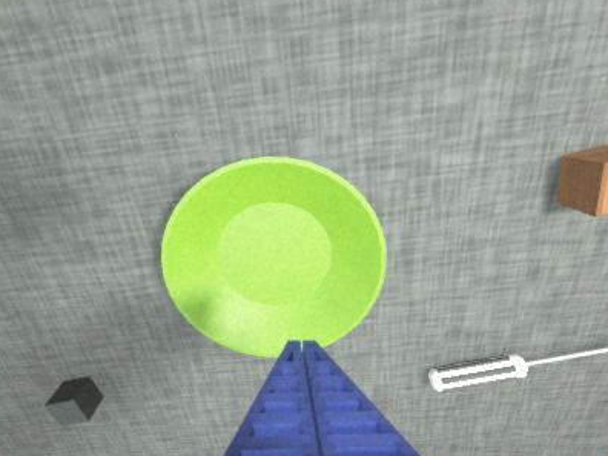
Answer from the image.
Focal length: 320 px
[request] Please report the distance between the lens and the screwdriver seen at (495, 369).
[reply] 0.257m
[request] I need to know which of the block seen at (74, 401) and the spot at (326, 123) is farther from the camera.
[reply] the block seen at (74, 401)
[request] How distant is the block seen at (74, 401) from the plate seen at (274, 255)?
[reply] 0.199m
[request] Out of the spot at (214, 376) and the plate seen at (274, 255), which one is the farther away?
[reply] the spot at (214, 376)
